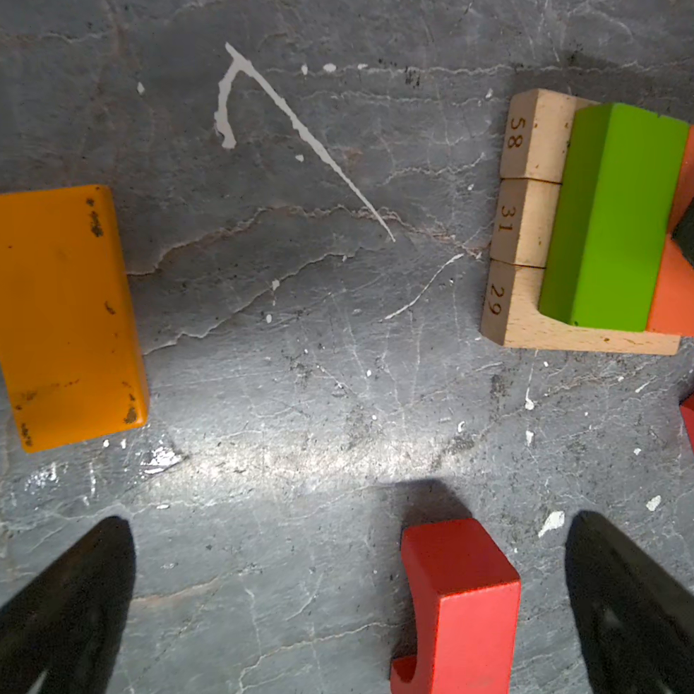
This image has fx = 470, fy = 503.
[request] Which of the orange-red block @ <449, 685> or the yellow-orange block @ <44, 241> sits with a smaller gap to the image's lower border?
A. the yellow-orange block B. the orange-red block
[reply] B
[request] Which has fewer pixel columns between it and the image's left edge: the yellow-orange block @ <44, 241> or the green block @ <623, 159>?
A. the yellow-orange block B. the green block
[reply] A
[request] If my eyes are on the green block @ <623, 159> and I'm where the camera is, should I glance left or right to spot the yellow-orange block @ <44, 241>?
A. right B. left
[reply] B
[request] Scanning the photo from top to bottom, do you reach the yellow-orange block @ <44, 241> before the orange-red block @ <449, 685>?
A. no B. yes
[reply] B
